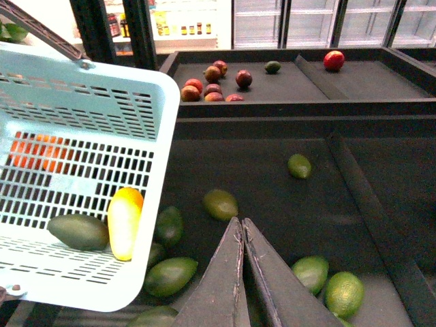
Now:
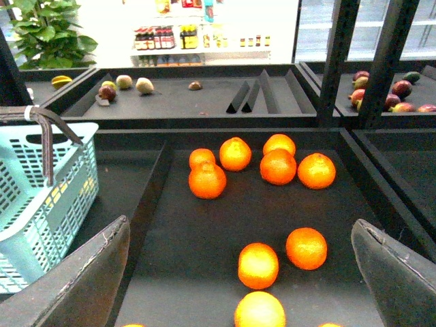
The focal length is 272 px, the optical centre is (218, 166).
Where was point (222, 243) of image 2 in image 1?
hidden
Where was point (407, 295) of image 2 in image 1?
on the gripper
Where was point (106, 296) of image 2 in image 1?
on the gripper
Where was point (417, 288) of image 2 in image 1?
on the gripper
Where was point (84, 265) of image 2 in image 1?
on the gripper
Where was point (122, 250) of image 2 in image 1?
on the gripper
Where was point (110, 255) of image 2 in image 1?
on the gripper
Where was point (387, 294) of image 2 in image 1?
on the gripper
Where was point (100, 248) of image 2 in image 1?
on the gripper
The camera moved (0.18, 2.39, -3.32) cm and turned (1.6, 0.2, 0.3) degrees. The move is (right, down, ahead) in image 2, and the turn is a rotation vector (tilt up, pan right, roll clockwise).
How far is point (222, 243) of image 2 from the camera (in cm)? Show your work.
Same point in image 1: hidden, so can't triangulate
Estimated depth: about 60.1 cm
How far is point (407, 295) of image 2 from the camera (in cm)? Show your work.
Same point in image 1: it moves with the camera, so can't triangulate
Estimated depth: about 7.4 cm
